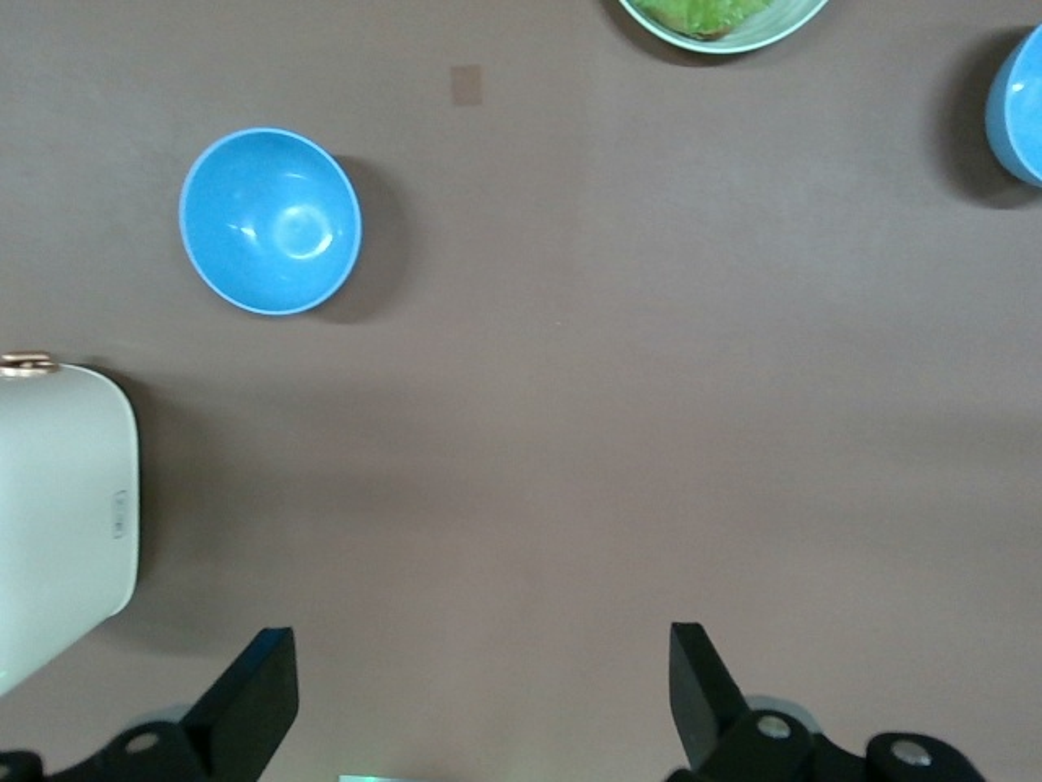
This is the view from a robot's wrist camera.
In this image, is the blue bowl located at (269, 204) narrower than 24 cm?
Yes
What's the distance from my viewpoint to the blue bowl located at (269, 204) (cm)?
50.3 cm
